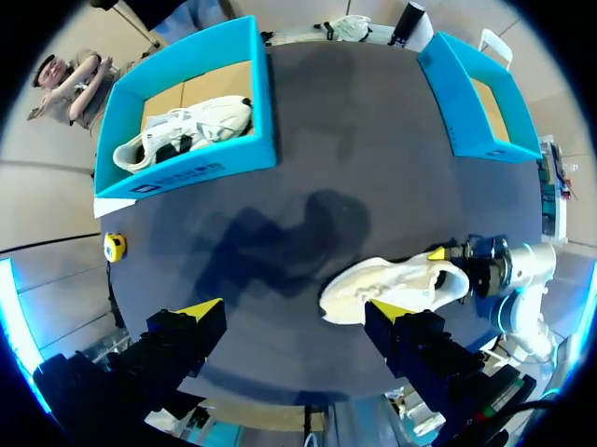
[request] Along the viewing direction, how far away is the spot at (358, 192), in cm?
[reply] 35.0 centimeters.
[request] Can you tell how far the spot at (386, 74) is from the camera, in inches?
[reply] 12.7 inches.
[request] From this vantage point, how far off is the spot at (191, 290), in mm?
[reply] 383 millimeters.
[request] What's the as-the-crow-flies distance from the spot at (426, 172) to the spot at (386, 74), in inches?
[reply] 9.9 inches.
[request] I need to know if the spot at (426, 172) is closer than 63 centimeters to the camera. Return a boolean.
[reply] True
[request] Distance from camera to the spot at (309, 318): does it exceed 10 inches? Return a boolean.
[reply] True
